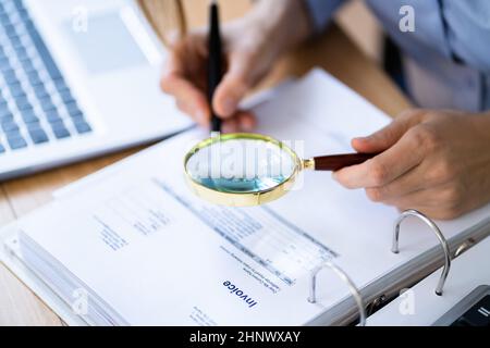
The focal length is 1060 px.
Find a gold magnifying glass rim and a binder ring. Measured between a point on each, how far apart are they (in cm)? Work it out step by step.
Gold magnifying glass rim: at (242, 196), depth ≈ 68.3 cm
Binder ring: at (437, 234), depth ≈ 67.9 cm
Difference in the image plane ≈ 12.7 cm
Depth difference = 68.3 - 67.9 = 0.4 cm
Distance = sqrt(difference in the image plane^2 + depth difference^2) = sqrt(12.7^2 + 0.4^2) = 12.7 cm
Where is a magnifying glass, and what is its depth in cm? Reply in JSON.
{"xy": [252, 168], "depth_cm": 71.2}
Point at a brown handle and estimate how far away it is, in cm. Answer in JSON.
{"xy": [340, 161], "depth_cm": 72.5}
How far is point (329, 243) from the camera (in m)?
0.74
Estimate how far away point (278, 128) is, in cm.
84.9
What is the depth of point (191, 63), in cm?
88.1
